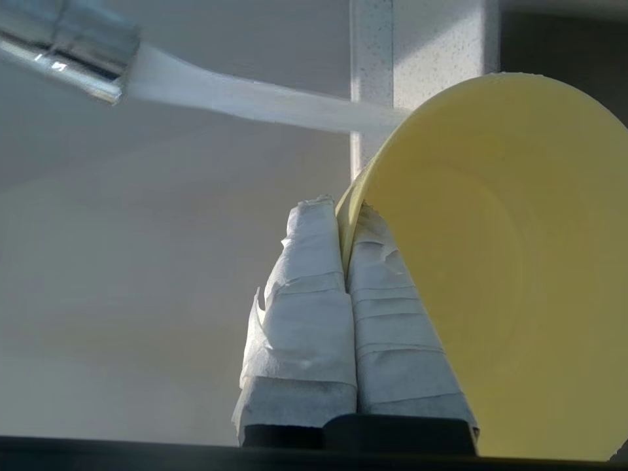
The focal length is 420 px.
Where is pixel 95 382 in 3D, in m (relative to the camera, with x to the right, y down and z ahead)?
(-0.247, 0.166, 0.464)

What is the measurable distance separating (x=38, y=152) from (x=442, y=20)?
0.43 m

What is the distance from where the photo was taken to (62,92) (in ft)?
1.42

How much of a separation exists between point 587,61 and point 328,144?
24.9cm

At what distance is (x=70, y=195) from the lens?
0.44 metres

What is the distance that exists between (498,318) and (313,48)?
38.0cm

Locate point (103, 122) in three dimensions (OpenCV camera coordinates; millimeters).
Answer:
(-227, -121, 442)

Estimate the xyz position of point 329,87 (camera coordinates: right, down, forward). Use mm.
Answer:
(17, -168, 482)

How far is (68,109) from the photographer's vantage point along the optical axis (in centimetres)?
43.4

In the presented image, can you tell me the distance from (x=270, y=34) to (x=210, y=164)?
16.0 centimetres

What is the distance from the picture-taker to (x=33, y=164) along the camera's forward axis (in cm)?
43.1

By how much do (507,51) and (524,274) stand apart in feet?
0.74

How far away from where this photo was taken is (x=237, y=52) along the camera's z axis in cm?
46.4

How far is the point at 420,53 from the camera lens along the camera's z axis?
0.42 m

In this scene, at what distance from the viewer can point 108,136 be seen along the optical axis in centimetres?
44.4

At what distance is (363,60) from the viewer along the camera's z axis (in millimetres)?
475

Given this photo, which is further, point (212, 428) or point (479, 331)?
point (212, 428)

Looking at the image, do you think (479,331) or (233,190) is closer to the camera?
(479,331)

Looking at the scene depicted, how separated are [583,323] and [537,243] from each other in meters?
0.04

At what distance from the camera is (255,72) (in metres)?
0.47
